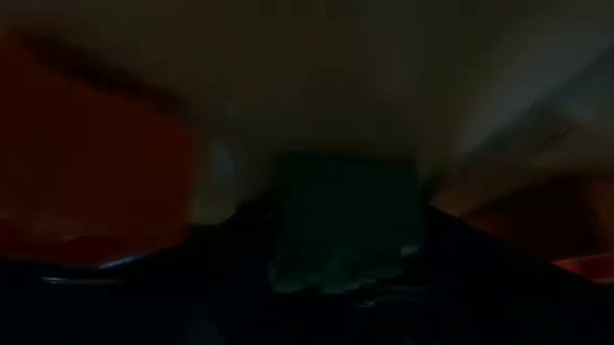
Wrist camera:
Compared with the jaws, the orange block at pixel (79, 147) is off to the left.
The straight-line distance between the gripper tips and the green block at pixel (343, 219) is 39 mm.
